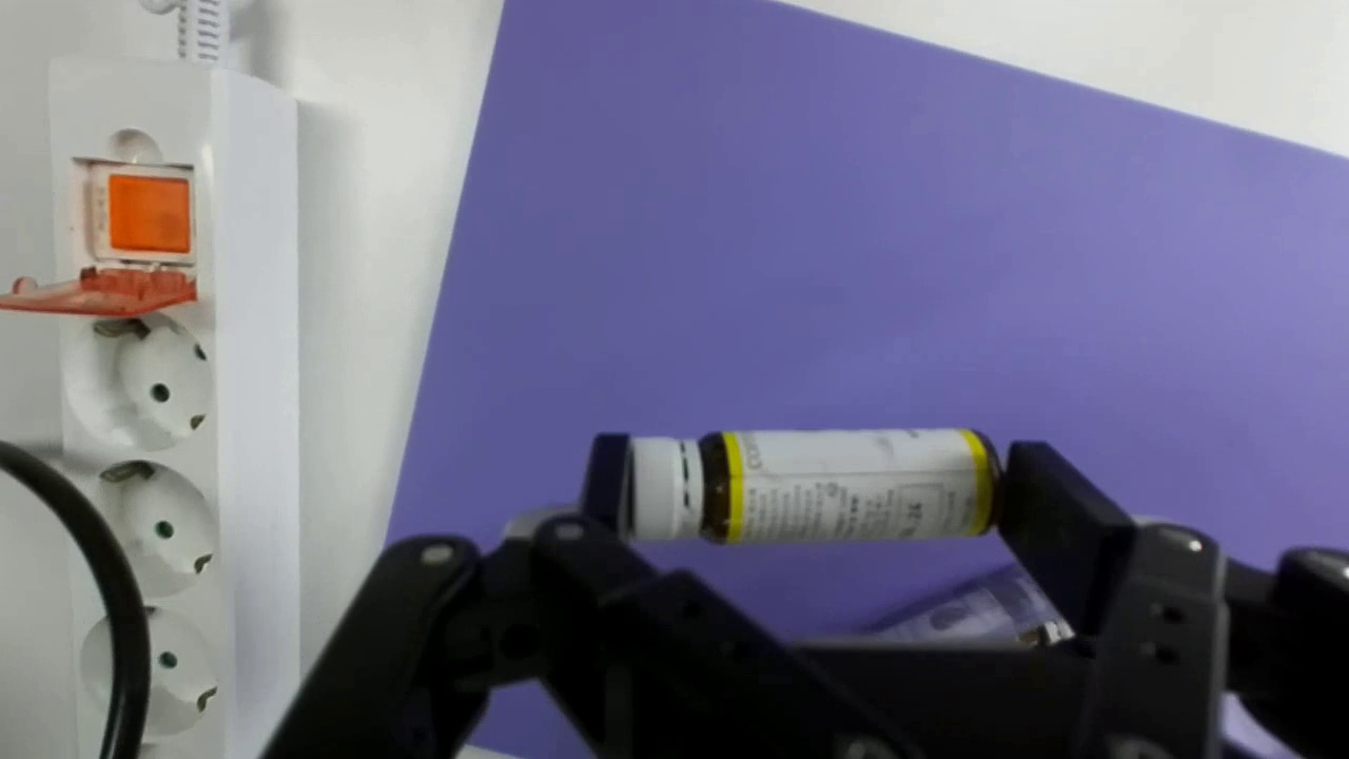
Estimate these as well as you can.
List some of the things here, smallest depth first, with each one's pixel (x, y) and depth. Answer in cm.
white power strip: [175, 186], 21.2 cm
purple sheet: [678, 217], 24.7 cm

